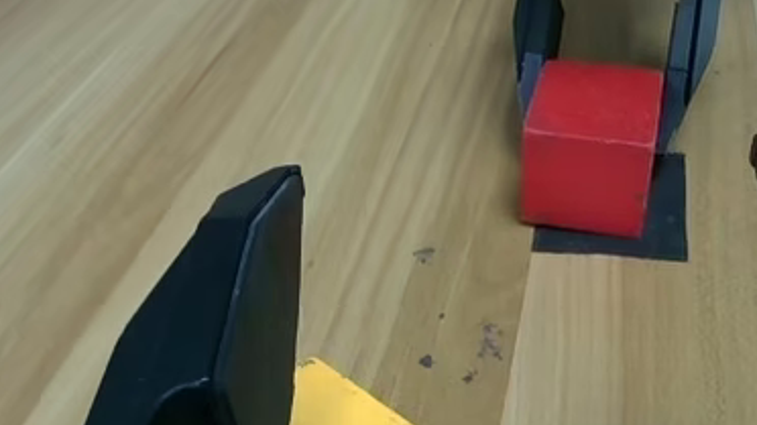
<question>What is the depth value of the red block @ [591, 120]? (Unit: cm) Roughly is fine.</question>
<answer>25 cm</answer>
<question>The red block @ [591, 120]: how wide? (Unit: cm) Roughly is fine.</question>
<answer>4 cm</answer>
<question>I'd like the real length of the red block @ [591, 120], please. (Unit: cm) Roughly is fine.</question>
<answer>5 cm</answer>
